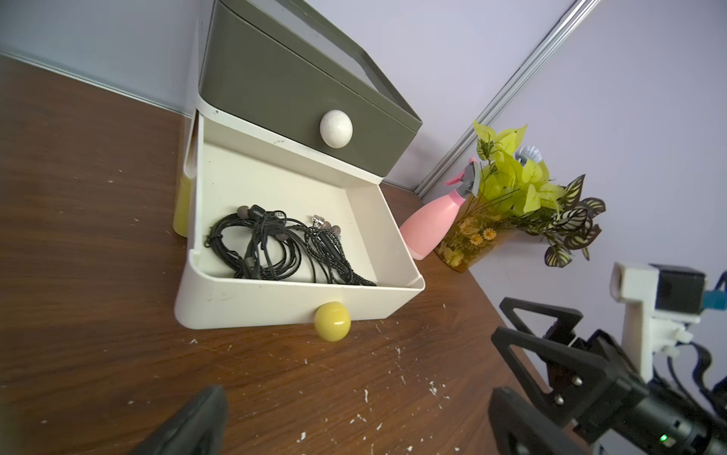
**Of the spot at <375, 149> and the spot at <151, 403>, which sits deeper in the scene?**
spot at <375, 149>

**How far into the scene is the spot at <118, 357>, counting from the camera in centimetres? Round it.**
19

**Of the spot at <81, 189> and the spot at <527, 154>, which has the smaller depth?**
spot at <81, 189>

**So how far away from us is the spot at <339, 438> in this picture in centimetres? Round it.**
25

